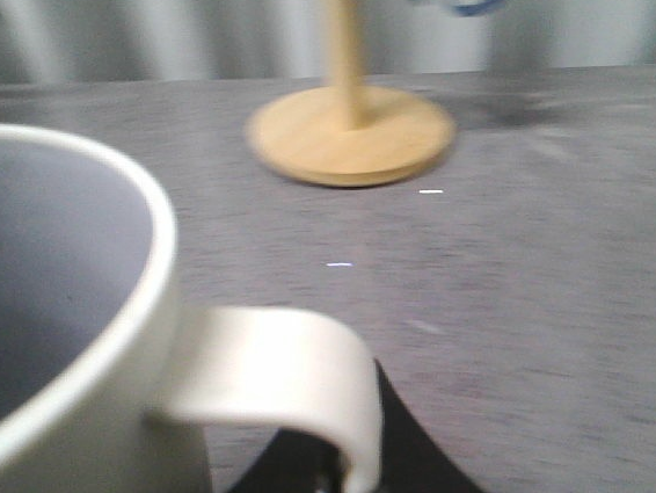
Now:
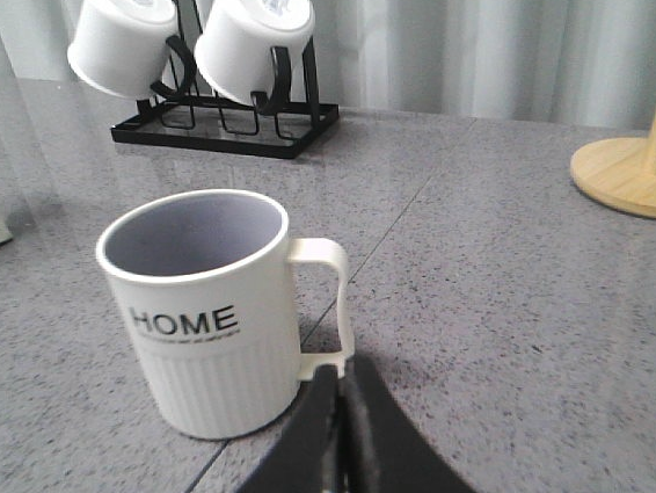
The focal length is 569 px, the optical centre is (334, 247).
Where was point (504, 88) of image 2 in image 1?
[194, 41]
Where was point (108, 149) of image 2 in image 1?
out of view
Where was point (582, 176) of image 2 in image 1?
[265, 146]
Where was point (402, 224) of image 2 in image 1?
hidden
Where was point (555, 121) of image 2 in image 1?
[267, 75]
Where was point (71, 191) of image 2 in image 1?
out of view
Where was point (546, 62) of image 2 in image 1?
[236, 4]
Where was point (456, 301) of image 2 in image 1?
hidden
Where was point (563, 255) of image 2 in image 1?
[231, 261]
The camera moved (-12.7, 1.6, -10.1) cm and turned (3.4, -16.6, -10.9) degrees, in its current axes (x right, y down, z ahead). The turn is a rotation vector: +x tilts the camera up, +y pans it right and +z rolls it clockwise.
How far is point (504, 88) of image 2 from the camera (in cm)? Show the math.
Same point in image 1: (194, 41)
Lens distortion: small
Corrected for the turn = (194, 41) rotated by (-3.4, 16.6, 10.9) degrees = (398, 75)
Shift in x = 398 - 504 = -106 px
Pixels from centre = 398 - 334 = 64 px
Depth = (focal length × move right - pixels from centre × move ahead) / shift = (569 × (-12.7) - 64 × (-10.1)) / (-106) = (-7226.3 - (-646.4)) / (-106) = -6579.9 / (-106) = 62.1 cm
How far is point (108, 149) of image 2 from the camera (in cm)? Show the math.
Same point in image 1: out of view, so can't triangulate
Depth ≈ 60.8 cm
